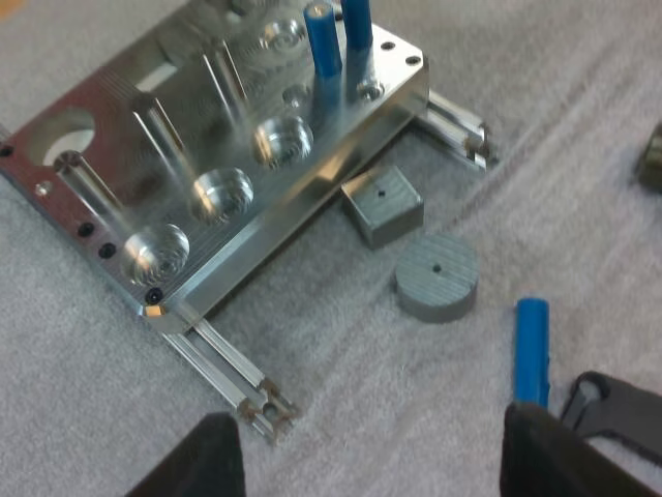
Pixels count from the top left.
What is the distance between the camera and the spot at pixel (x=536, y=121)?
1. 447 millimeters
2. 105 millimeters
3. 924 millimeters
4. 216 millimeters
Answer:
1.
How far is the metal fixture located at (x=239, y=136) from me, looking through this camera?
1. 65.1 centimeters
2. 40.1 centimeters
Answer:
2.
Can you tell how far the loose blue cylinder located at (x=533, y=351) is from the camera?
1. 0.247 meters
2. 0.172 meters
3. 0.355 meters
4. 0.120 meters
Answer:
3.
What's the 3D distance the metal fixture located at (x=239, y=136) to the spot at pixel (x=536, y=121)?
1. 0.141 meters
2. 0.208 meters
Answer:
2.
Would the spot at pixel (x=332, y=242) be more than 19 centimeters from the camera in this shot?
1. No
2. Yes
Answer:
2.
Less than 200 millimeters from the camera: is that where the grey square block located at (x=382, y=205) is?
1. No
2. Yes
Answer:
1.
